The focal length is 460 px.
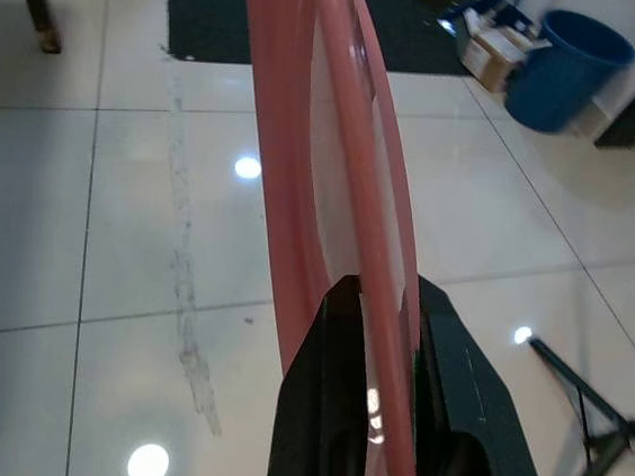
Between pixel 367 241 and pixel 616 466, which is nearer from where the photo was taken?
pixel 367 241

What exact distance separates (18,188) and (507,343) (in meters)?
0.994

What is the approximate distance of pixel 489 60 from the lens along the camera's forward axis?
4.572 feet

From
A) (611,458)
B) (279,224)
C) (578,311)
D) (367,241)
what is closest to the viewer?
(367,241)

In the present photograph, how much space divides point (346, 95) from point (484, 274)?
0.989m

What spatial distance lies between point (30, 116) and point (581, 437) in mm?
1261

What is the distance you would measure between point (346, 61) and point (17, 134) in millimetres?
1114

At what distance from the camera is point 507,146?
4.164 ft

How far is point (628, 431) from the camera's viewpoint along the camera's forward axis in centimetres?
73.1

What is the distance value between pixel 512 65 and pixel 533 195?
1.497ft

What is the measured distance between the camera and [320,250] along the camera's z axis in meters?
0.147

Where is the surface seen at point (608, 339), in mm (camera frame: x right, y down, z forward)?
(604, 210, 938)

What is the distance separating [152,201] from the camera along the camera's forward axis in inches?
36.65

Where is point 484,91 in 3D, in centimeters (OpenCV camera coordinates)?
(52.5, -45.9, 141.3)

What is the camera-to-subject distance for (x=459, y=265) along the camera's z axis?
98.2 cm

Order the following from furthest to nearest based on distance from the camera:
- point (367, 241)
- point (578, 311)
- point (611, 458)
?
point (578, 311), point (611, 458), point (367, 241)

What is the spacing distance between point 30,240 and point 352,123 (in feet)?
3.087

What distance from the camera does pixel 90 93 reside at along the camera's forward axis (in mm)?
1072

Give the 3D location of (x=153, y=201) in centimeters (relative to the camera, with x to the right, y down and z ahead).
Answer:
(-33.0, -7.3, 93.2)

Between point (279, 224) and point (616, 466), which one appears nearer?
point (279, 224)

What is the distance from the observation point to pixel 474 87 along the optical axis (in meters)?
1.416

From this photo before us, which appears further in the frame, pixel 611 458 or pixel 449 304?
pixel 611 458

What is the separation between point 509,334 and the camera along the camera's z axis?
901mm
